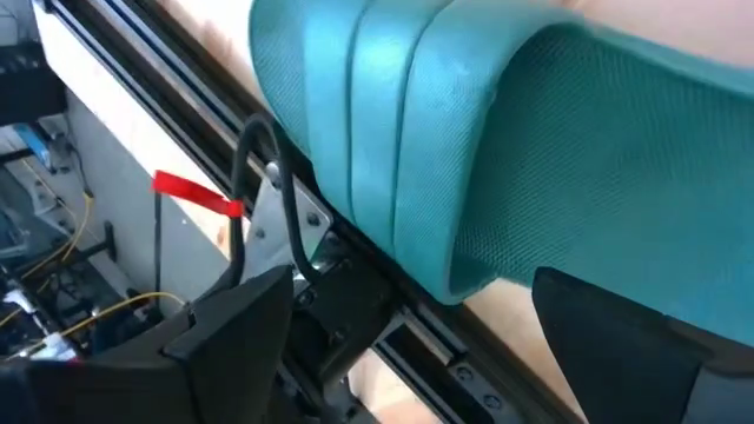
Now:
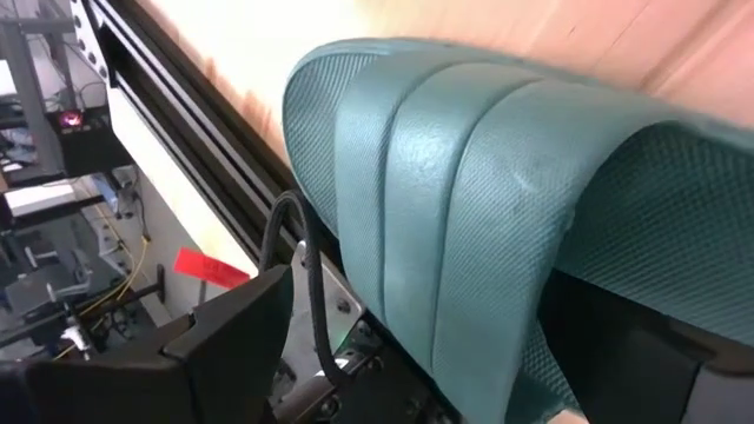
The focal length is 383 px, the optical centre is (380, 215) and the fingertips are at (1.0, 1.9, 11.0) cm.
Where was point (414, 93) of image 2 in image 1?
[372, 8]
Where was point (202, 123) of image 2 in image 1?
[154, 45]
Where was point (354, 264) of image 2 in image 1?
[324, 168]
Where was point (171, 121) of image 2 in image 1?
[117, 47]
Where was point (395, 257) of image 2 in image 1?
[360, 153]
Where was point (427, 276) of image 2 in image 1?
[388, 160]
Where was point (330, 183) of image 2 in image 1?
[299, 100]
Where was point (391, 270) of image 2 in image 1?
[357, 166]
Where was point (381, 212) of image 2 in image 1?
[348, 112]
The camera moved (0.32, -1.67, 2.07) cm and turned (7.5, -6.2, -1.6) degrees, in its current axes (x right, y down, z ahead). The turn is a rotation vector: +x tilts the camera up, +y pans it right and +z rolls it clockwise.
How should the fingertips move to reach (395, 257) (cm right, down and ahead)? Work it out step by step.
Match in image 1: (360, 153)
Lens distortion: small
Corrected for the turn = (360, 153) rotated by (-7.5, 6.2, 1.6) degrees = (403, 204)
Parallax in y = 204 − 257 = -53 px
Pixels from centre = 204 − 215 = -11 px
Depth = (focal length × move down − pixels from centre × move ahead) ÷ parallax = (383 × (-1.67) − (-11) × 2.07) ÷ (-53) = (-639.61 − (-22.77)) ÷ (-53) = -616.84 ÷ (-53) = 11.6 cm
Right of the camera = (x − centre x) × depth ÷ focal length = (395 − 380) × 11.6 ÷ 383 = 0.5 cm
Down from the camera = (y − centre y) × depth ÷ focal length = (257 − 215) × 11.6 ÷ 383 = 1.3 cm
From the fingertips = (right, down, depth) − fingertips = (0.5, 1.3, 11.6) − (1.0, 1.9, 11.0) = (-0.5, -0.6, 0.6) cm
Between the fingers? maybe
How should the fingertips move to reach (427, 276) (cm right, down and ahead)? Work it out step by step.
Match in image 1: (388, 160)
Lens distortion: small
Corrected for the turn = (388, 160) rotated by (-7.5, 6.2, 1.6) degrees = (430, 211)
Parallax in y = 211 − 276 = -65 px
Pixels from centre = 211 − 215 = -4 px
Depth = (focal length × move down − pixels from centre × move ahead) ÷ parallax = (383 × (-1.67) − (-4) × 2.07) ÷ (-65) = (-639.61 − (-8.28)) ÷ (-65) = -631.33 ÷ (-65) = 9.7 cm
Right of the camera = (x − centre x) × depth ÷ focal length = (427 − 380) × 9.7 ÷ 383 = 1.2 cm
Down from the camera = (y − centre y) × depth ÷ focal length = (276 − 215) × 9.7 ÷ 383 = 1.5 cm
From the fingertips = (right, down, depth) − fingertips = (1.2, 1.5, 9.7) − (1.0, 1.9, 11.0) = (0.2, -0.4, -1.3) cm
Between the fingers? yes
